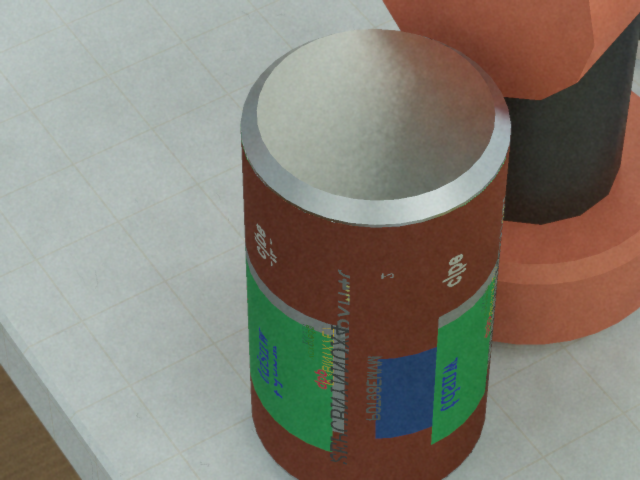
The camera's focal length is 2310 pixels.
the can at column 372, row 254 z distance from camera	55.0 cm
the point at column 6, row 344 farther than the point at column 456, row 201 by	13.6 cm
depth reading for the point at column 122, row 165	71.5 cm
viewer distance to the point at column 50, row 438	156.1 cm
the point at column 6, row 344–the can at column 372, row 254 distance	17.1 cm
